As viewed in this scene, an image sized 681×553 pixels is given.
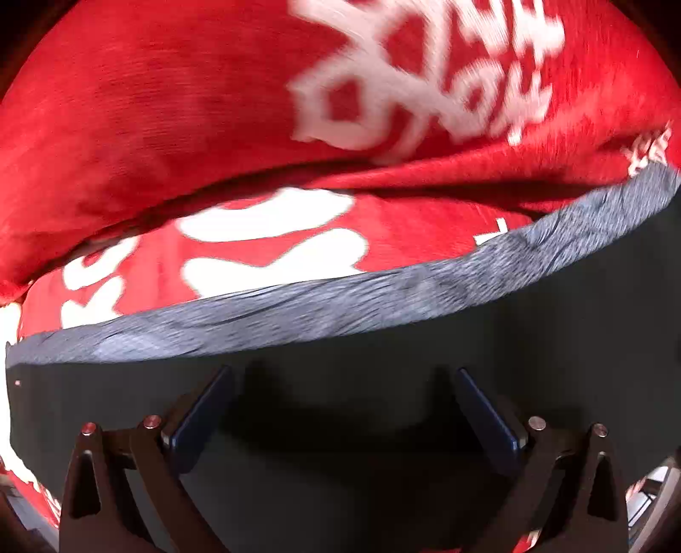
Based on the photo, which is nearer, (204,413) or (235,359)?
(204,413)

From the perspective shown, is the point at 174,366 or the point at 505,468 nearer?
the point at 505,468

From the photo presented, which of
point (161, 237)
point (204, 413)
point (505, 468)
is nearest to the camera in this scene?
point (505, 468)

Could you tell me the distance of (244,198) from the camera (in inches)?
7.52

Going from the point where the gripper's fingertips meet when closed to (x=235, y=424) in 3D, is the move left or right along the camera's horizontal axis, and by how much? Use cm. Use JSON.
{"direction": "left", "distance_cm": 6.0}

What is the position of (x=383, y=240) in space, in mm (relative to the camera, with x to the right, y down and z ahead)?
(30, -35, 187)

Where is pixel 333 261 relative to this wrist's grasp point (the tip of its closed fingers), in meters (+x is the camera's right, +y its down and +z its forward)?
(-0.006, -0.054, 0.049)

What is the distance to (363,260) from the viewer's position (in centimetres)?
18.0

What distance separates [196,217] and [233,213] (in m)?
0.034

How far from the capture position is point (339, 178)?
186mm

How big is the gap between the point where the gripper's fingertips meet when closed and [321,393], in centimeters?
2.4

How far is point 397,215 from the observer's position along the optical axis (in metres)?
0.194

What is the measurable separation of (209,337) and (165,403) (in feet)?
0.188

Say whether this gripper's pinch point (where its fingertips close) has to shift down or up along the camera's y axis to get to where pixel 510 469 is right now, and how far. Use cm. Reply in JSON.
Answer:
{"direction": "down", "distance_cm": 2.2}

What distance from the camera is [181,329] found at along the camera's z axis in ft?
0.479

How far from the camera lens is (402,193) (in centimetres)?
19.8

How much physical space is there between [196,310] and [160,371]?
0.166ft

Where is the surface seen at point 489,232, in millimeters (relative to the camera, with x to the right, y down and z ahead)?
(125, -48, 193)

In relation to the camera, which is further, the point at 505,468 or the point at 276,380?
the point at 276,380

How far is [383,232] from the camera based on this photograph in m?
0.189

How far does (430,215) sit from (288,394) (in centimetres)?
16.5

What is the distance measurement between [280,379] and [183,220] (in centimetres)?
15.3

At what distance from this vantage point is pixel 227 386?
102 millimetres

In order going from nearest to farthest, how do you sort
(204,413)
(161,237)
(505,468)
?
(505,468) → (204,413) → (161,237)

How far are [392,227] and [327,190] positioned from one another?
5.9 centimetres

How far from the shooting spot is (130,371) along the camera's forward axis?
0.137 meters

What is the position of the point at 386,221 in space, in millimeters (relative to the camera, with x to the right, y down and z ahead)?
(34, -51, 192)
